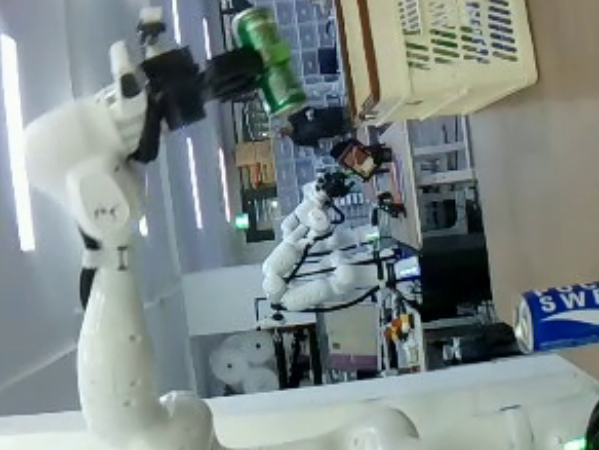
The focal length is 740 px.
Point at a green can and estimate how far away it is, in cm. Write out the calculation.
Pixel: (257, 31)
Opposite edges: (248, 12), (292, 111)
Apparent span = sqrt((292 - 248)^2 + (111 - 12)^2) = 108 px
Actual span: about 13.3 cm
Distance = focal length * actual span / apparent span = 740 * 13.3 / 108 = 91.1 cm
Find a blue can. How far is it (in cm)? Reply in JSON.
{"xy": [558, 319], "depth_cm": 56.0}
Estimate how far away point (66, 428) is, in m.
2.245
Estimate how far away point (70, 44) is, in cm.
447.1
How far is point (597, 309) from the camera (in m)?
0.557
